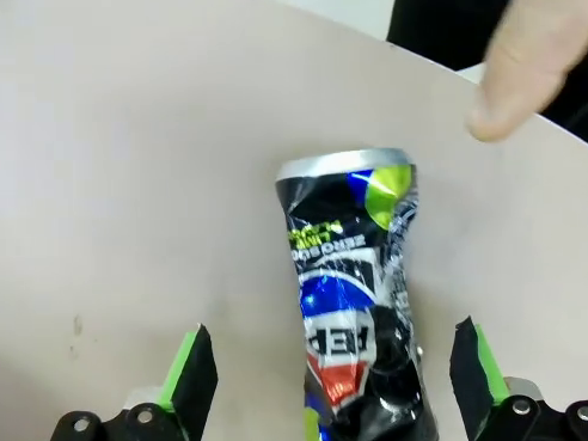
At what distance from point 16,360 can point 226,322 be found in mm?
114

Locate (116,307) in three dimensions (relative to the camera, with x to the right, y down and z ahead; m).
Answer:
(-0.079, 0.038, 0.178)

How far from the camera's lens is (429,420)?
0.449 ft

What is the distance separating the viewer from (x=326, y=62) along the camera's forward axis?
0.182 meters

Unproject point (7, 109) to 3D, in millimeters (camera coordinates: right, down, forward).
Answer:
(-145, -56, 181)

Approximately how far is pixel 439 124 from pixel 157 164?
0.124 metres

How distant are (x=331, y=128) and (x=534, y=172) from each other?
0.098m

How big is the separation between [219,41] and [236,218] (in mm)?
80

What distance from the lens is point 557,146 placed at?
7.13 inches

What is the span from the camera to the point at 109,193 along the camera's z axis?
18.0 cm

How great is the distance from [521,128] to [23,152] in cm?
23.9

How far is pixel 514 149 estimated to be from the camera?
0.594 feet

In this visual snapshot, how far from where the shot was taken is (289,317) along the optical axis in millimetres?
178

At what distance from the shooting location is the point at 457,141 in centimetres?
18.1

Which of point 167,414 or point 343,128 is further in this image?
point 343,128

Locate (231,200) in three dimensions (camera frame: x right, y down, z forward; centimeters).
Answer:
(-2.6, -0.8, 18.0)

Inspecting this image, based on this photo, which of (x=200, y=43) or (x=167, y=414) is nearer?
(x=167, y=414)

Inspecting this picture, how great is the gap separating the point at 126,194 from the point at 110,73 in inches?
2.28

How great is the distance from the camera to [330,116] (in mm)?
181

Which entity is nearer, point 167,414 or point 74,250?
point 167,414

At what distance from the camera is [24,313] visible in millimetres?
178
